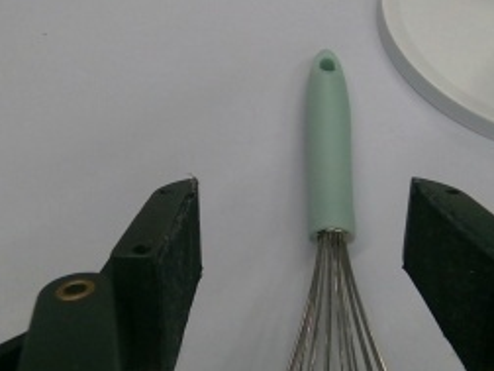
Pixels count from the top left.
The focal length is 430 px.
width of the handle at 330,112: 2.1 cm.
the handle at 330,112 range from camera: 22.1 cm.
